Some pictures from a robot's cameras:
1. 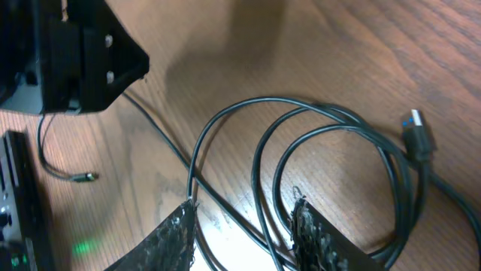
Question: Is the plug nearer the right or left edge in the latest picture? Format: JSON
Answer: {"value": "right"}

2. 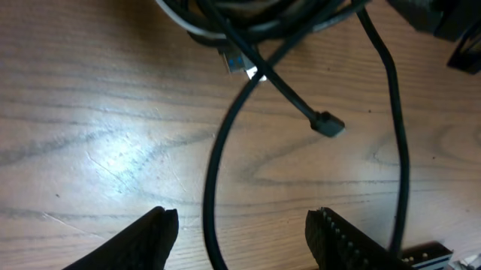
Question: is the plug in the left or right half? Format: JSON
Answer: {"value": "right"}

